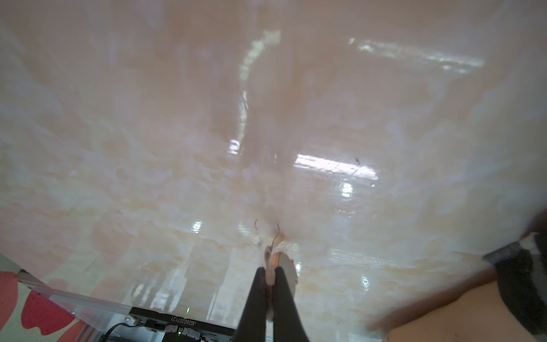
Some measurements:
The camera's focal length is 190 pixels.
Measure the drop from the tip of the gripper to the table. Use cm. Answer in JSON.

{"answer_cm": 4}

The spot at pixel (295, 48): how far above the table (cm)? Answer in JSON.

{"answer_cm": 0}

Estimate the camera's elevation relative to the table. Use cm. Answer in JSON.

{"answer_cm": 9}

